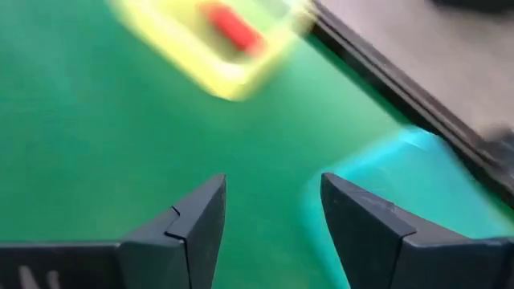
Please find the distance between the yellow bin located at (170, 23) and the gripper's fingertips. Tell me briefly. Around 7.9 inches to the yellow bin.
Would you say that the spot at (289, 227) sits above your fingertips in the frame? No.
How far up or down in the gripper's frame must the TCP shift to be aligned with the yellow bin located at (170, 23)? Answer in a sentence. You'd move 2.9 inches up.
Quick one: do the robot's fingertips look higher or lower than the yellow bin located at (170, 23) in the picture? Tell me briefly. In the picture, the robot's fingertips appear lower than the yellow bin located at (170, 23).
